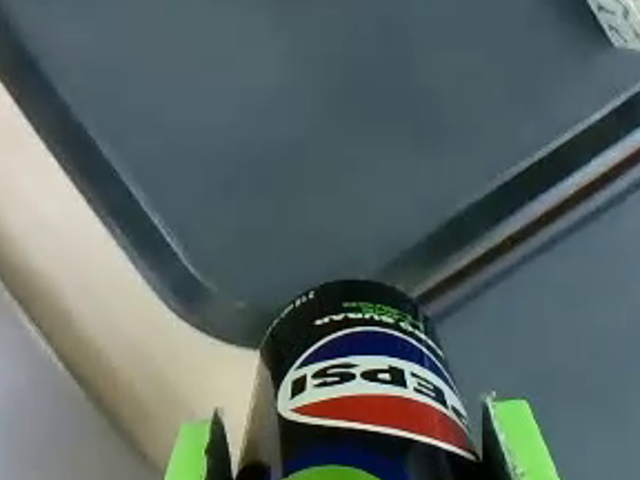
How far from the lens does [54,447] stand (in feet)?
1.184

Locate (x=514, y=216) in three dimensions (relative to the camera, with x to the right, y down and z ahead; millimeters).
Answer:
(78, -9, 316)

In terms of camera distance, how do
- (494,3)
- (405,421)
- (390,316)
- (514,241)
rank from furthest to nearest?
(514,241)
(494,3)
(390,316)
(405,421)

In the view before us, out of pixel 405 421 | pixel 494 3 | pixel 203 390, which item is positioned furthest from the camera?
pixel 203 390

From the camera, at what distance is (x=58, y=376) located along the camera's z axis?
13.77 inches

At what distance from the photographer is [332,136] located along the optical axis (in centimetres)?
31.2

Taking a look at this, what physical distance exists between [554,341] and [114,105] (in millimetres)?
207

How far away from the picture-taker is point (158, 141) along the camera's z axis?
0.317m

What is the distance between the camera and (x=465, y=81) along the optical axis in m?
0.303

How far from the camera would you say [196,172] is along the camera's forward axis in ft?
1.049

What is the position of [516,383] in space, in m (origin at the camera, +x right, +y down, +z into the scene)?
(0.084, 0.062, 0.337)

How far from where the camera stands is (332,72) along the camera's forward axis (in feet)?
1.001

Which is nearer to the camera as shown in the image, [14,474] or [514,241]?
[514,241]

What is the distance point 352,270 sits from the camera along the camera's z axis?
1.074 feet

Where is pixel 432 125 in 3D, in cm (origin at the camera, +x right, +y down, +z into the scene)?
(4.4, -4.4, 30.9)

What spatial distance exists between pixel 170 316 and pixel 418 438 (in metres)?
0.226

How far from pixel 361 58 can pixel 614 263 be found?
13.4 cm

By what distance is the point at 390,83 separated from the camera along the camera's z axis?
0.305m

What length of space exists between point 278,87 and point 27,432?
201 millimetres

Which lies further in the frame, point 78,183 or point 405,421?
point 78,183

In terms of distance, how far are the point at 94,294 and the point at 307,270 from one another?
0.307 feet

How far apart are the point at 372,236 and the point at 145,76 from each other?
11.1 centimetres

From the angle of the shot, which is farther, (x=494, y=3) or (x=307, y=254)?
(x=307, y=254)
